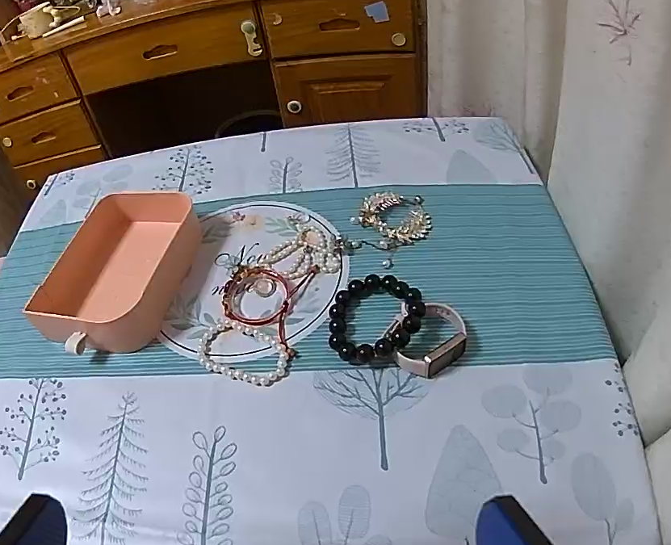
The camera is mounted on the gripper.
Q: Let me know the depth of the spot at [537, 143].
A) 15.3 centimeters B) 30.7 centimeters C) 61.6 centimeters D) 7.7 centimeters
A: C) 61.6 centimeters
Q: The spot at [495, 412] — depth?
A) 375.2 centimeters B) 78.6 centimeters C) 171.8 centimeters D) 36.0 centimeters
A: D) 36.0 centimeters
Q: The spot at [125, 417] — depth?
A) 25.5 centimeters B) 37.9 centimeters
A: B) 37.9 centimeters
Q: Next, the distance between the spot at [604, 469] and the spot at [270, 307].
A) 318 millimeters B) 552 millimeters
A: A) 318 millimeters
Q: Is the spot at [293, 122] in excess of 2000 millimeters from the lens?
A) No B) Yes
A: A) No
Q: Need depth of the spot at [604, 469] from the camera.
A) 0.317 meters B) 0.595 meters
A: A) 0.317 meters
